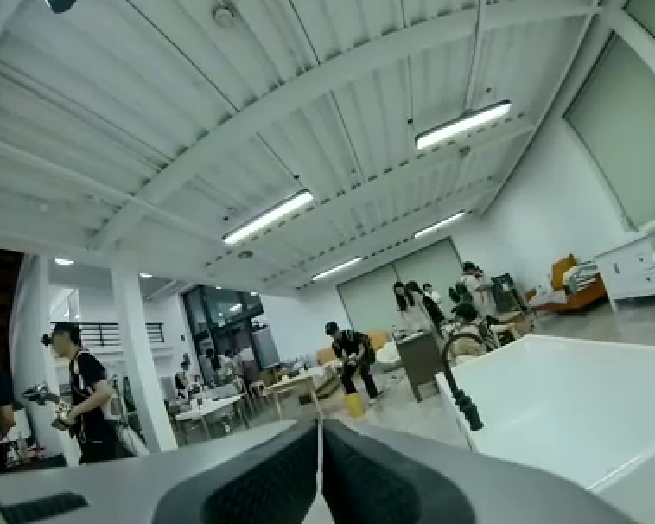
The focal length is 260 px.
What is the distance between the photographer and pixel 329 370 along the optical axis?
12.704 feet

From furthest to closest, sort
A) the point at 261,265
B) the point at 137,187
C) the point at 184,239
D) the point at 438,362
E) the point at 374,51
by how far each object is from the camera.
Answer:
the point at 261,265 → the point at 184,239 → the point at 438,362 → the point at 137,187 → the point at 374,51

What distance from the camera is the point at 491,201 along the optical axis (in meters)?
5.498

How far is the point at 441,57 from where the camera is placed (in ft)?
6.559

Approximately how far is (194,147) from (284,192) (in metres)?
1.352

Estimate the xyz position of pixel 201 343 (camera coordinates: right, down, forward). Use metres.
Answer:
(-2.757, 1.741, 5.165)

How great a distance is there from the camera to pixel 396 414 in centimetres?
268.2

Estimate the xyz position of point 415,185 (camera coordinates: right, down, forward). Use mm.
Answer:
(1491, -1304, 4291)

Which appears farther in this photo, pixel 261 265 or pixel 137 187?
pixel 261 265

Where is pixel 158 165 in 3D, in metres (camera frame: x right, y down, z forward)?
(-1.503, -0.897, 2.047)

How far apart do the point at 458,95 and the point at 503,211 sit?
145.78 inches

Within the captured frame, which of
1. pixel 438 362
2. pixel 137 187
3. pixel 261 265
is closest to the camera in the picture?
pixel 137 187

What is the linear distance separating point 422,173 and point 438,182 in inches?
47.80

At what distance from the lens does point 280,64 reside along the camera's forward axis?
5.563 feet

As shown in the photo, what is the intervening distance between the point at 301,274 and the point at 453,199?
3487 mm

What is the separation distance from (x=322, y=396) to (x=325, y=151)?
4715 mm

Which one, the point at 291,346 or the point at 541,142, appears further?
the point at 291,346

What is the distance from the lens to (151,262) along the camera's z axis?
9.991ft

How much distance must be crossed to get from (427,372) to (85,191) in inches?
158.69

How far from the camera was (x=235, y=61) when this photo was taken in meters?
1.545

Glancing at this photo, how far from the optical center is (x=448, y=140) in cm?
328.0

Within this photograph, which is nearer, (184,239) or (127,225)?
(127,225)

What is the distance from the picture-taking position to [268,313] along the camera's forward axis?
5386 millimetres
